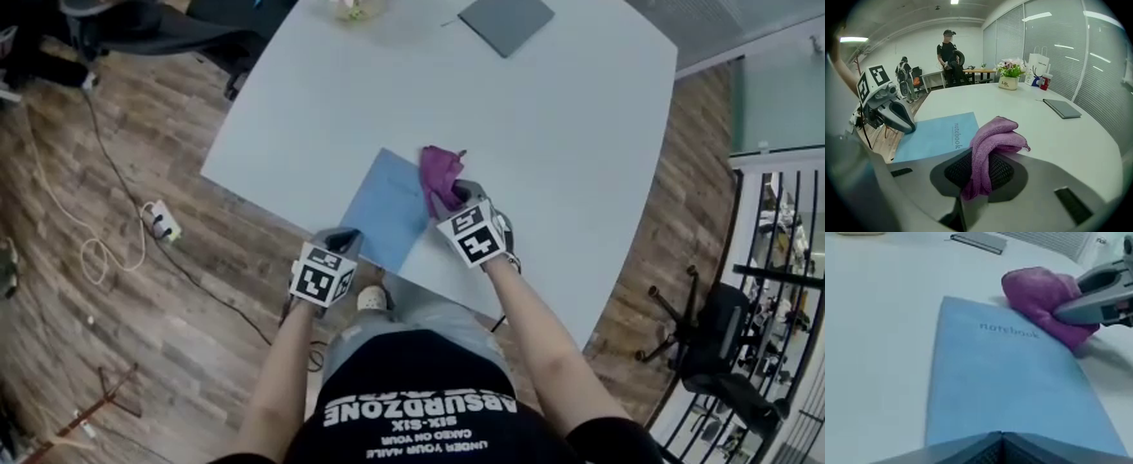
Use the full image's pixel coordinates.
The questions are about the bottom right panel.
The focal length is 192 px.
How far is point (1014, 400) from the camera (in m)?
0.143
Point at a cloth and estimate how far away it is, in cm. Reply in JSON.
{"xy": [1040, 290], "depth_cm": 23.4}
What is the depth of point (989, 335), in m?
0.195
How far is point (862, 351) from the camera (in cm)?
13.6
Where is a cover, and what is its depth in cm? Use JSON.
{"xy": [1002, 377], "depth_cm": 15.8}
